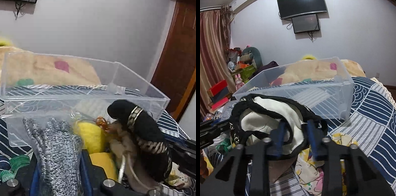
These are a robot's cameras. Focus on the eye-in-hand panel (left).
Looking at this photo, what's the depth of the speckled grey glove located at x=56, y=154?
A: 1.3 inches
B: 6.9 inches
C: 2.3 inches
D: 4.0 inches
D
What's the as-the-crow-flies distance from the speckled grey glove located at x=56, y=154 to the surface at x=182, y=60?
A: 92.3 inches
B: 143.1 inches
A
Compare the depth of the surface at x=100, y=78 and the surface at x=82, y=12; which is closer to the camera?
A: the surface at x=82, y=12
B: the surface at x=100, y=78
B
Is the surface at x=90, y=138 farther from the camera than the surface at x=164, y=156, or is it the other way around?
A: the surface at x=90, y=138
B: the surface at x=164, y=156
A
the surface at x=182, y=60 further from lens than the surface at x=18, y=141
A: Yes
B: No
A
